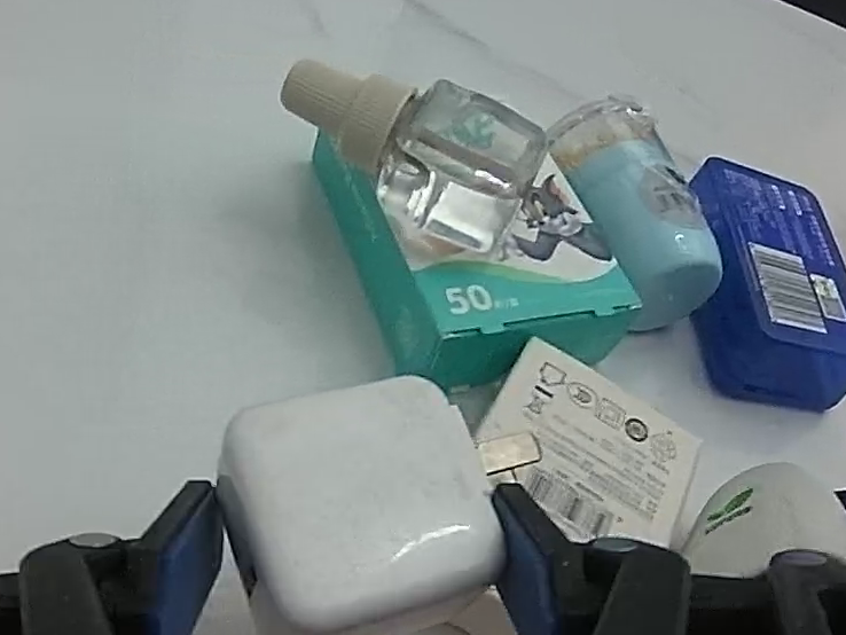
If the photo were cut vertically halfway between the white charger block seen at (360, 510) and the pale blue cup, would the white charger block seen at (360, 510) be on the right or left piece?
Answer: left
If a vertical line swept across the image from right to left, which would it hit last: the white charger block seen at (360, 510) or the pale blue cup?
Answer: the white charger block
For a time-of-flight sensor at the lens, would the white charger block seen at (360, 510) or the pale blue cup return its echo later? Answer the pale blue cup or the white charger block seen at (360, 510).
Answer: the pale blue cup
